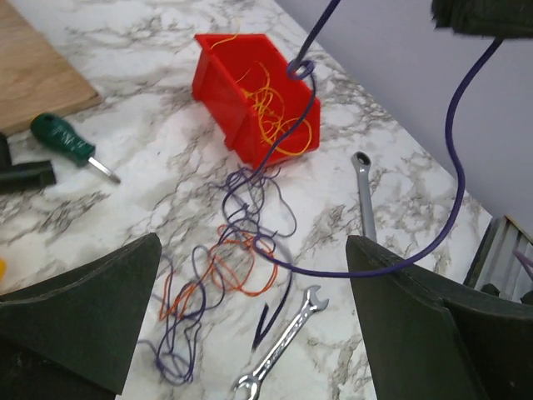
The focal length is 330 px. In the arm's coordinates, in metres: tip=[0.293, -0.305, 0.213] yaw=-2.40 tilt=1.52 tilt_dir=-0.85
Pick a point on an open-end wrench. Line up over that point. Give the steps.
Open-end wrench: pixel (251, 381)
Where the gripper would land: (254, 245)
Error right in the picture ≈ 0.071 m
Error up in the picture ≈ -0.026 m
Picture right, in the arm's axes = (cos(yaw), sin(yaw)) = (cos(-2.40), sin(-2.40)) = (-0.737, -0.675)
Picture up, in the arm's axes = (-sin(yaw), cos(yaw)) = (0.675, -0.737)
Move = error right × picture right + error up × picture up = 0.071 × (-0.737, -0.675) + (-0.026) × (0.675, -0.737) = (-0.070, -0.029) m
Goal = tip + move = (0.293, -0.305) + (-0.070, -0.029) = (0.223, -0.334) m
Length of the move = √((-0.070)² + (-0.029)²) = 0.076 m
Lined up already (within 0.02 m)? 0.076 ≥ 0.02, so no
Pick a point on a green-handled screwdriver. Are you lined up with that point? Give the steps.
Green-handled screwdriver: pixel (52, 131)
Where the gripper would land: (254, 245)
Error right in the picture ≈ -0.157 m
Error up in the picture ≈ 0.169 m
Picture right, in the arm's axes = (cos(yaw), sin(yaw)) = (cos(-2.40), sin(-2.40)) = (-0.737, -0.675)
Picture up, in the arm's axes = (-sin(yaw), cos(yaw)) = (0.675, -0.737)
Move = error right × picture right + error up × picture up = -0.157 × (-0.737, -0.675) + 0.169 × (0.675, -0.737) = (0.230, -0.019) m
Goal = tip + move = (0.293, -0.305) + (0.230, -0.019) = (0.523, -0.324) m
Length of the move = √(0.230² + (-0.019)²) = 0.231 m
Lined up (within 0.02 m)? 0.231 ≥ 0.02, so no
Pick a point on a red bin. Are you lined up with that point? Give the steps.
Red bin: pixel (217, 79)
Where the gripper would land: (254, 245)
Error right in the picture ≈ -0.014 m
Error up in the picture ≈ 0.294 m
Picture right, in the arm's axes = (cos(yaw), sin(yaw)) = (cos(-2.40), sin(-2.40)) = (-0.737, -0.675)
Picture up, in the arm's axes = (-sin(yaw), cos(yaw)) = (0.675, -0.737)
Move = error right × picture right + error up × picture up = -0.014 × (-0.737, -0.675) + 0.294 × (0.675, -0.737) = (0.209, -0.207) m
Goal = tip + move = (0.293, -0.305) + (0.209, -0.207) = (0.502, -0.512) m
Length of the move = √(0.209² + (-0.207)²) = 0.294 m
Lined up (within 0.02 m)? 0.294 ≥ 0.02, so no
